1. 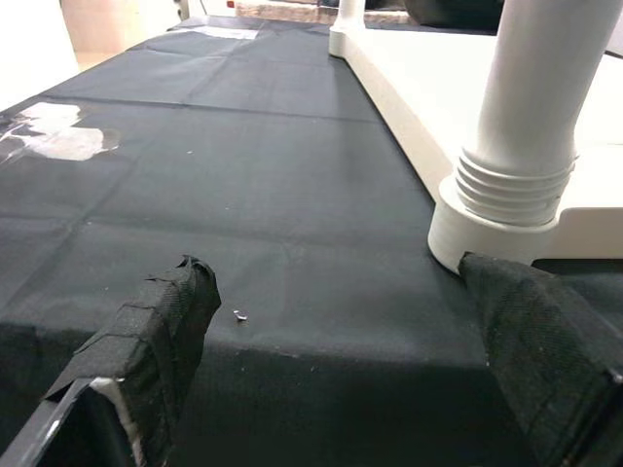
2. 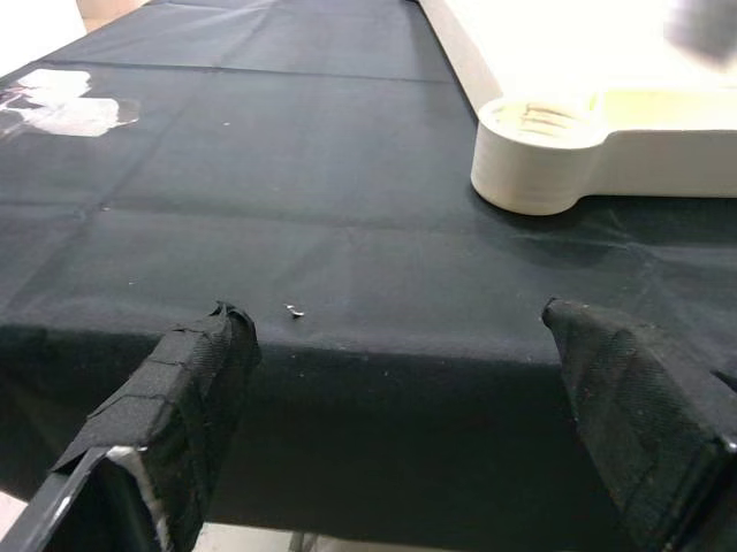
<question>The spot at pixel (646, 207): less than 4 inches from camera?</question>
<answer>no</answer>
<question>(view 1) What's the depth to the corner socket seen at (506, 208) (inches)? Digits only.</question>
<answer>6.7</answer>
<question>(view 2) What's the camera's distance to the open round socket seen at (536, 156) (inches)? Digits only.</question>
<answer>8.1</answer>
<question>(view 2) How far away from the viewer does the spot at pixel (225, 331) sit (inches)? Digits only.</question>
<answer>3.3</answer>
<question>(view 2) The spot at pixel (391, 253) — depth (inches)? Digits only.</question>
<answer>7.9</answer>
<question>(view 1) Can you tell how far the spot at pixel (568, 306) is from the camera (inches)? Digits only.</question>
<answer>2.8</answer>
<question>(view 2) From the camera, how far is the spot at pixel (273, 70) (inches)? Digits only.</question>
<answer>14.8</answer>
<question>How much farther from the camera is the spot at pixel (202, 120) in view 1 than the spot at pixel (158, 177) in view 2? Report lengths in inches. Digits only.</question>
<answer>4.8</answer>
